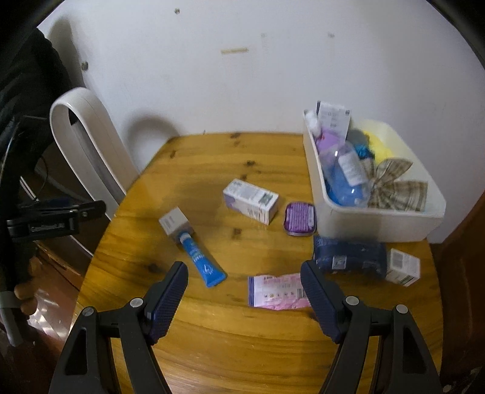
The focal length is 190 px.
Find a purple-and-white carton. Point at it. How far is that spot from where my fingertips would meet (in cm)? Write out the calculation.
Where the fingertips would meet: pixel (246, 263), depth ≈ 12.9 cm
Purple-and-white carton: pixel (251, 201), depth ≈ 28.3 cm
Forward = object depth - fingertip depth = 28.3 - 12.9 = 15.4 cm
Right of the fingertips ≈ 0.9 cm
Down from the fingertips ≈ -5.2 cm
Total distance = sqrt(forward^2 + right^2 + down^2) = sqrt(15.4^2 + 0.9^2 + (-5.2)^2) = 16.3 cm
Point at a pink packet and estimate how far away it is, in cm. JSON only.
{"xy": [277, 291], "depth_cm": 20.4}
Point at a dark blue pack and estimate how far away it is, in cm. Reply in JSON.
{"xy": [348, 254], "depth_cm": 21.6}
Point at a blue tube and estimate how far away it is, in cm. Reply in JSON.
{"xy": [201, 260], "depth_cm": 25.8}
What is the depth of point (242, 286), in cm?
23.8
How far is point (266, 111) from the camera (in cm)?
44.2
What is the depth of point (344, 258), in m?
0.21
